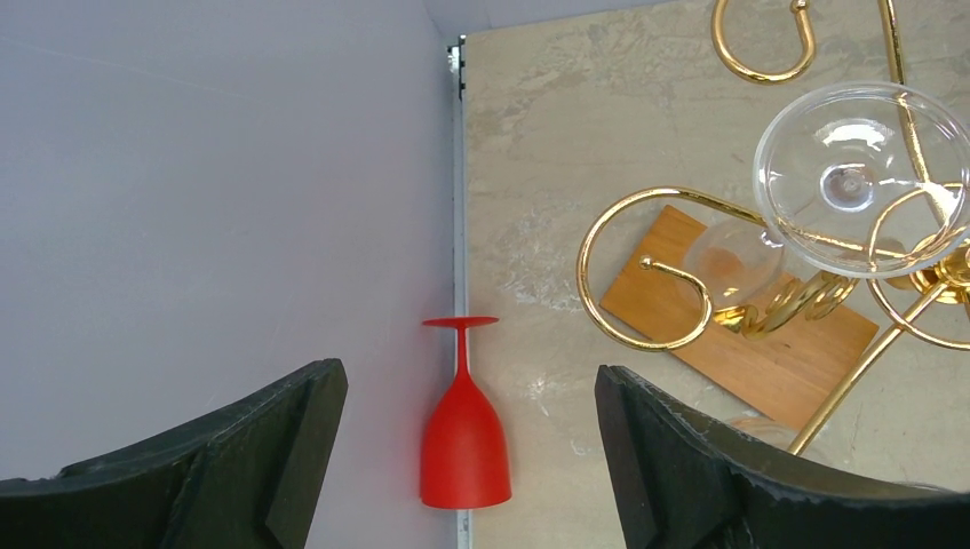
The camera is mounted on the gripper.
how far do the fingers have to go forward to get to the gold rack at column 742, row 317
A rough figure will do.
It's 190 millimetres.

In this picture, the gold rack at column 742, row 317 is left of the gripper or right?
Hmm, right.

